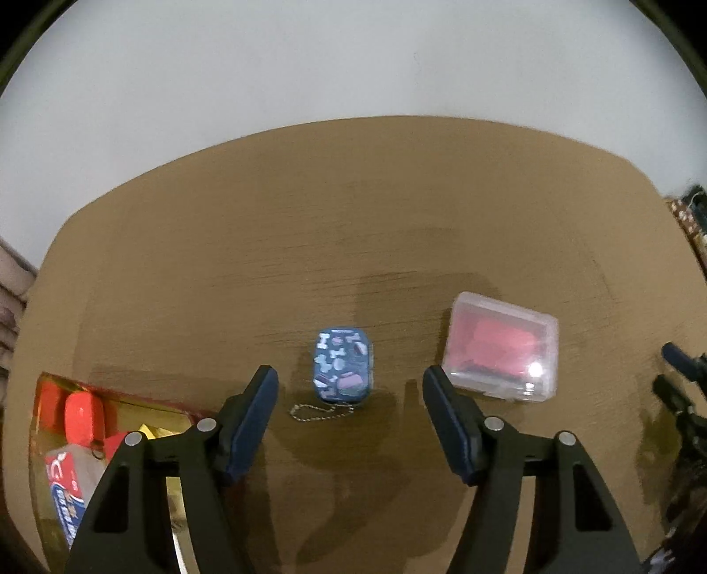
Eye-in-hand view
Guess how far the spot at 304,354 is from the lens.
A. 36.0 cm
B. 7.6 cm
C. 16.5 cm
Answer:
C
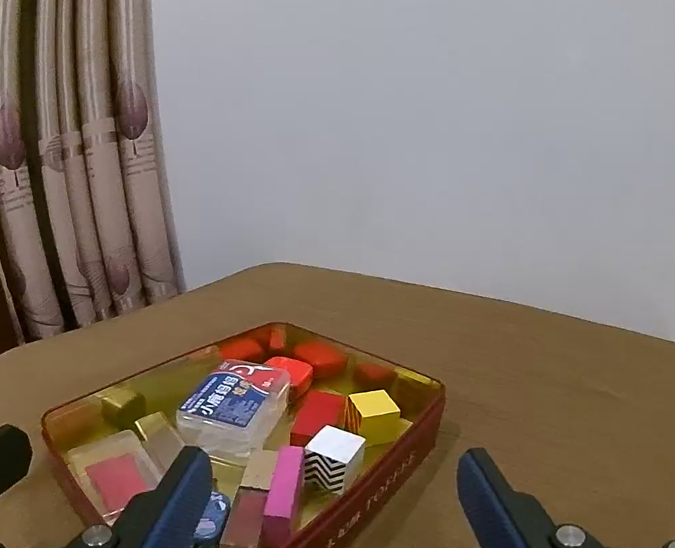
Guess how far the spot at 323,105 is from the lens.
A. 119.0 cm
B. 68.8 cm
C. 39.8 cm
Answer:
B
